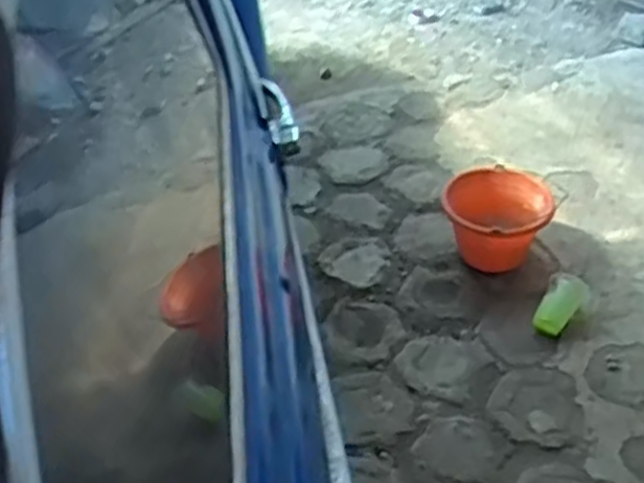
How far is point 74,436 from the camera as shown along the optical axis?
7.100 ft

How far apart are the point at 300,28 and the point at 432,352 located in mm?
1577

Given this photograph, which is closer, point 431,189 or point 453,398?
point 453,398

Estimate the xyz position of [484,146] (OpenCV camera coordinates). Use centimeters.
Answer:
(45.1, -26.3, 218.6)

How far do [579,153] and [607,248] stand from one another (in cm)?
35.2

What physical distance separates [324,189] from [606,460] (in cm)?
97.2

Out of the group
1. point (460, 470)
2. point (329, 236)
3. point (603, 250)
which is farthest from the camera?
point (329, 236)

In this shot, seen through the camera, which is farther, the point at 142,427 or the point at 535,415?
the point at 142,427

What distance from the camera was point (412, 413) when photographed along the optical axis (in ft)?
5.019

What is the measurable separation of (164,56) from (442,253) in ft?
4.695

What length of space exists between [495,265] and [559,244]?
0.516 feet

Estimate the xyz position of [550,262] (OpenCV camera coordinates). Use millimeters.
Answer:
(520, 49, 1789)

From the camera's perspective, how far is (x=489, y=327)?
1.662 metres

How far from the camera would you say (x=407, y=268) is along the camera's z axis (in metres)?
1.862

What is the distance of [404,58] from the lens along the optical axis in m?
2.616

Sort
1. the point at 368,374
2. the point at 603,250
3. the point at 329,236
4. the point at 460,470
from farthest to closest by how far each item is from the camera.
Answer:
the point at 329,236, the point at 603,250, the point at 368,374, the point at 460,470

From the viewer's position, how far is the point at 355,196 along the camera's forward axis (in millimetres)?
2038

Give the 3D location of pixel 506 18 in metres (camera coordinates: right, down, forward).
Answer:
(0.631, -0.763, 2.689)

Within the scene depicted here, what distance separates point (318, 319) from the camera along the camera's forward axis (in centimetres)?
163.7

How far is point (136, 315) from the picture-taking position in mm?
2391

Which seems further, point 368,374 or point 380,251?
point 380,251

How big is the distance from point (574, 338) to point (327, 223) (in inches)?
26.68

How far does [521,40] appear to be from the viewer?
2597 millimetres
